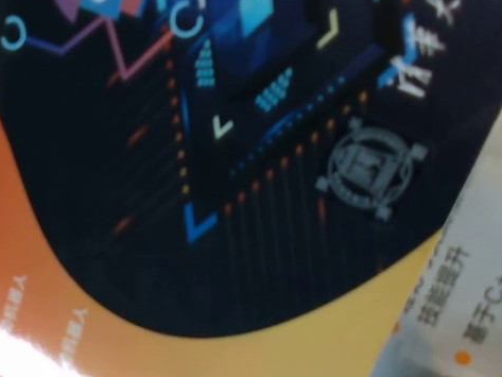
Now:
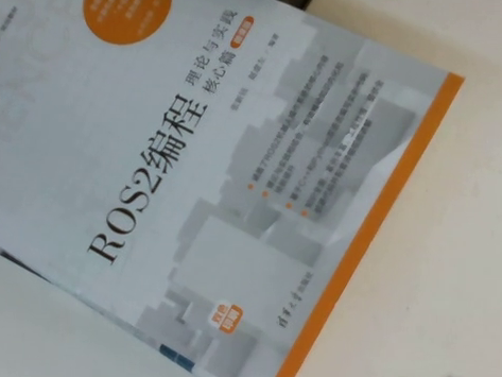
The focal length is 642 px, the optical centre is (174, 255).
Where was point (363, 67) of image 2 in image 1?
out of view
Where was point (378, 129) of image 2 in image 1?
out of view
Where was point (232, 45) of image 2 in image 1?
out of view
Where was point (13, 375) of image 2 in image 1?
out of view
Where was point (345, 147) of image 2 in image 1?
out of view
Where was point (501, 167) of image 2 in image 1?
out of view
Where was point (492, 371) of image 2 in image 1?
out of view
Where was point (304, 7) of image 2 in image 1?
out of view
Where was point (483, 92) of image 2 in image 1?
out of view
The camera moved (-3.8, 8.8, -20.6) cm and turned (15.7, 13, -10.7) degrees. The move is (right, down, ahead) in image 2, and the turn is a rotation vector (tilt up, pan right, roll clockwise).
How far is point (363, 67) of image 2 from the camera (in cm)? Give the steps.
Match in image 1: out of view, so can't triangulate
Estimated depth ≈ 34.0 cm
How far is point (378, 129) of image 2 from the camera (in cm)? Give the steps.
Match in image 1: out of view, so can't triangulate
Estimated depth ≈ 33.3 cm
